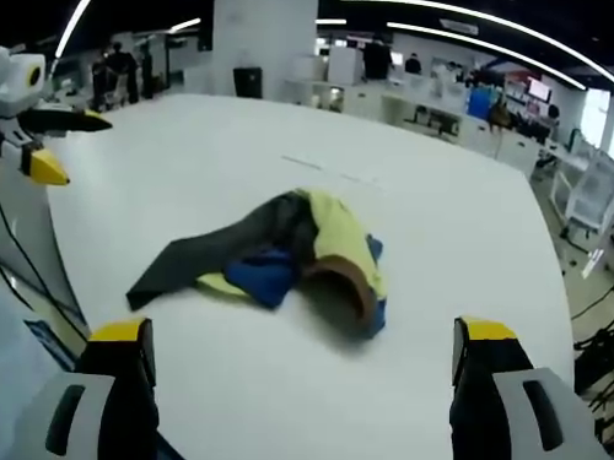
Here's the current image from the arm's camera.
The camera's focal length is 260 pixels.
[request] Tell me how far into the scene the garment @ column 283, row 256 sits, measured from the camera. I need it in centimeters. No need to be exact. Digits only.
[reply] 34
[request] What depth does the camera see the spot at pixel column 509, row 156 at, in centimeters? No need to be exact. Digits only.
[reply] 166
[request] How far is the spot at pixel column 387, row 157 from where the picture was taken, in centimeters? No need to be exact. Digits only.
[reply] 71
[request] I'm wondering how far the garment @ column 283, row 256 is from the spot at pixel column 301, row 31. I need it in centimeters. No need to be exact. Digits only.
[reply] 349
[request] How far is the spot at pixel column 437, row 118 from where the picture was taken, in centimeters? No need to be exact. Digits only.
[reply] 383
